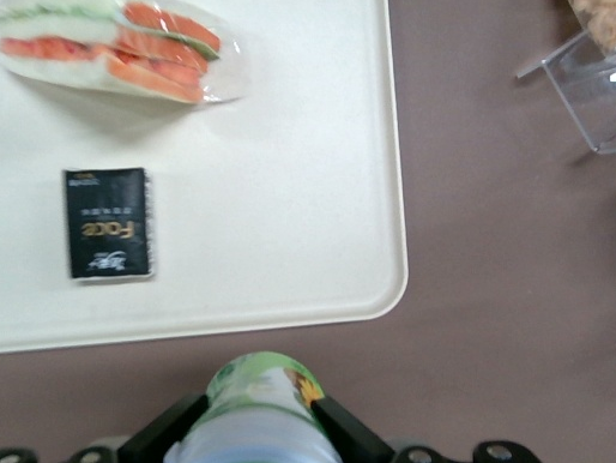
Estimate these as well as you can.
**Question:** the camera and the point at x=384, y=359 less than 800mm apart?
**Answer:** yes

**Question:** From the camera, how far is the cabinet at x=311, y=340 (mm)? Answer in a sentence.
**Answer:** I don't see a cabinet.

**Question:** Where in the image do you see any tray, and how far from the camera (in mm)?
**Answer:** x=288, y=233, 339mm

